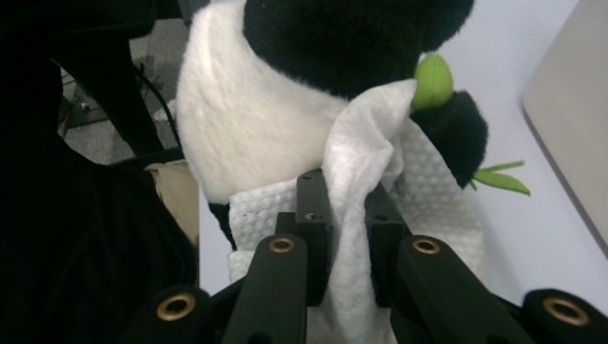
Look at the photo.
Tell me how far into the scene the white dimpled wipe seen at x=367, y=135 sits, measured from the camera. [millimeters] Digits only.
90
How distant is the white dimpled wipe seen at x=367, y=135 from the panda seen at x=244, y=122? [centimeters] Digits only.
5.9
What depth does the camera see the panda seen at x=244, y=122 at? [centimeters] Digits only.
12.9
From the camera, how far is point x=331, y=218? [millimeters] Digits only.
87
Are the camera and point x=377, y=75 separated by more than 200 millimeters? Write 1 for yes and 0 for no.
0
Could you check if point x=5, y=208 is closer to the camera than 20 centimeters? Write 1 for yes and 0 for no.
0
